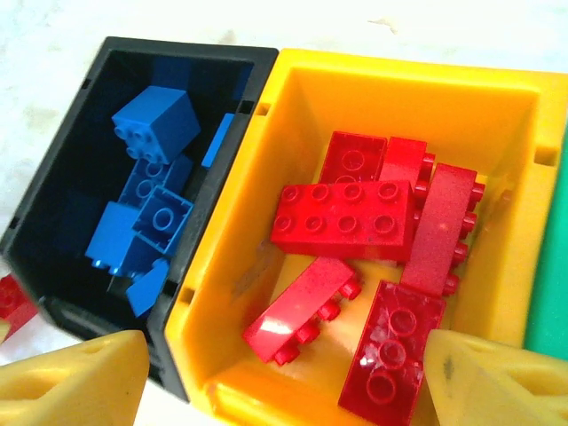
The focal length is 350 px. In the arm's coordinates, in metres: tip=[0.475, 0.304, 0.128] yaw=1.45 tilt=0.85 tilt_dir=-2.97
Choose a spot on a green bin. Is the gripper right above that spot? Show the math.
Green bin: at (552, 294)
Where the gripper would land: (348, 346)
Gap right in the image ≈ 0.076 m
Gap up in the image ≈ 0.014 m
Image right, in the arm's axes = (cos(yaw), sin(yaw)) = (cos(1.45), sin(1.45)) = (0.121, 0.993)
Image up, in the arm's axes = (-sin(yaw), cos(yaw)) = (-0.993, 0.121)
Move = gap right × image right + gap up × image up = 0.076 × (0.121, 0.993) + 0.014 × (-0.993, 0.121) = (-0.005, 0.077) m
Goal = tip + move = (0.475, 0.304) + (-0.005, 0.077) = (0.470, 0.381) m
Distance to move = √((-0.005)² + 0.077²) = 0.077 m
Lined up (within 0.02 m)? 0.077 ≥ 0.02, so no
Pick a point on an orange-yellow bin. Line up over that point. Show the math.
Orange-yellow bin: at (399, 70)
Where the gripper would land: (348, 346)
Gap right in the image ≈ 0.042 m
Gap up in the image ≈ 0.109 m
Image right, in the arm's axes = (cos(yaw), sin(yaw)) = (cos(1.45), sin(1.45)) = (0.121, 0.993)
Image up, in the arm's axes = (-sin(yaw), cos(yaw)) = (-0.993, 0.121)
Move = gap right × image right + gap up × image up = 0.042 × (0.121, 0.993) + 0.109 × (-0.993, 0.121) = (-0.103, 0.055) m
Goal = tip + move = (0.475, 0.304) + (-0.103, 0.055) = (0.372, 0.359) m
Distance to move = √((-0.103)² + 0.055²) = 0.117 m
Already lined up (within 0.02 m)? 0.117 ≥ 0.02, so no
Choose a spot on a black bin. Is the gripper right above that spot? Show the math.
Black bin: at (191, 49)
Where the gripper would land: (348, 346)
Gap right in the image ≈ -0.062 m
Gap up in the image ≈ 0.153 m
Image right, in the arm's axes = (cos(yaw), sin(yaw)) = (cos(1.45), sin(1.45)) = (0.121, 0.993)
Image up, in the arm's axes = (-sin(yaw), cos(yaw)) = (-0.993, 0.121)
Move = gap right × image right + gap up × image up = -0.062 × (0.121, 0.993) + 0.153 × (-0.993, 0.121) = (-0.159, -0.043) m
Goal = tip + move = (0.475, 0.304) + (-0.159, -0.043) = (0.316, 0.261) m
Distance to move = √((-0.159)² + (-0.043)²) = 0.165 m
Lined up (within 0.02 m)? 0.165 ≥ 0.02, so no
